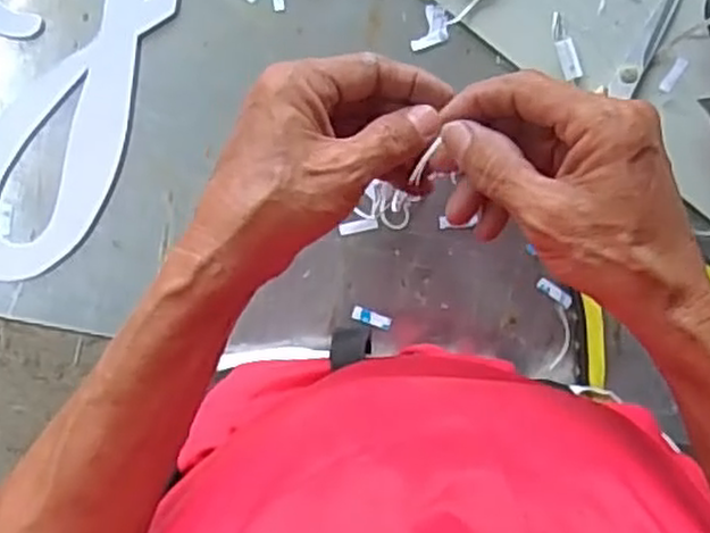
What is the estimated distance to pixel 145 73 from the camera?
1.740 ft

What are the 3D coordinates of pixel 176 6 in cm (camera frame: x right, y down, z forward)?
(-11.7, -17.1, 52.9)

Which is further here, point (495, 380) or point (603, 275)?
point (495, 380)

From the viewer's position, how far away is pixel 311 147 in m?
0.355

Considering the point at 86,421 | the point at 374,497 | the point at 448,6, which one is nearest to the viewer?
the point at 374,497

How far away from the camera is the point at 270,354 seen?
21.05 inches

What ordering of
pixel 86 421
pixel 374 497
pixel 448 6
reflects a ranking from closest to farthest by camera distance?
1. pixel 374 497
2. pixel 86 421
3. pixel 448 6

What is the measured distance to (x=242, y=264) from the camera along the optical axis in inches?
13.89

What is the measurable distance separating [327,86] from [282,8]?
7.33 inches

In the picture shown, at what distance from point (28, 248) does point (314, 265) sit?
18.2 cm

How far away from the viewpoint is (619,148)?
12.40 inches

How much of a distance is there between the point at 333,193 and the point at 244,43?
222 mm

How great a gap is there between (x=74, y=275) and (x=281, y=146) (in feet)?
0.791

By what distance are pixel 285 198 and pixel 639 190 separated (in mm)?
146

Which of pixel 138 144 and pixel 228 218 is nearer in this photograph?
pixel 228 218

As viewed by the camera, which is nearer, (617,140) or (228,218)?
(617,140)

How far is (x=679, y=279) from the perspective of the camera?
1.054 feet

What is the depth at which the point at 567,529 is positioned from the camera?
30.2 cm

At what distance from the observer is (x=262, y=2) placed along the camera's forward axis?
528mm

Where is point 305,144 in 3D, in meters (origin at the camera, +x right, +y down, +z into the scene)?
(-0.022, -0.053, 0.354)

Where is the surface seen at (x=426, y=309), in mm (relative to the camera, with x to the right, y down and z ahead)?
(47, 28, 535)

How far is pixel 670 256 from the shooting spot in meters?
0.323

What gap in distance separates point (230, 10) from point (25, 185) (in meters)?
0.174
